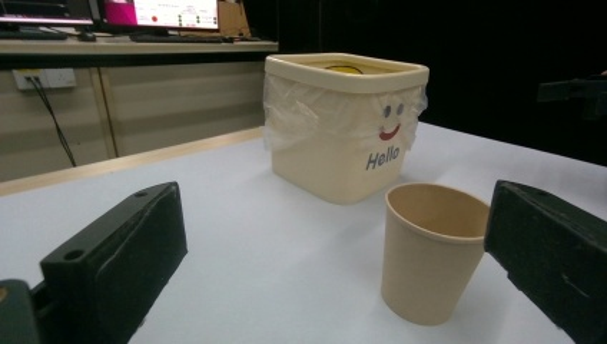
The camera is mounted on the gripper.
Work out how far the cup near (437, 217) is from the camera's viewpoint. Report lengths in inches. around 9.5 in
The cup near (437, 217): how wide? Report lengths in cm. around 5.9 cm
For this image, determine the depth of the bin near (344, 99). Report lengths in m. around 0.301 m
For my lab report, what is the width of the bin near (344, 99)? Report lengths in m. around 0.185 m
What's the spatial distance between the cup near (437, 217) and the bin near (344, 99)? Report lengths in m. around 0.137 m
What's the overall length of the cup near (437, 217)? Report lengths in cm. around 9.9 cm
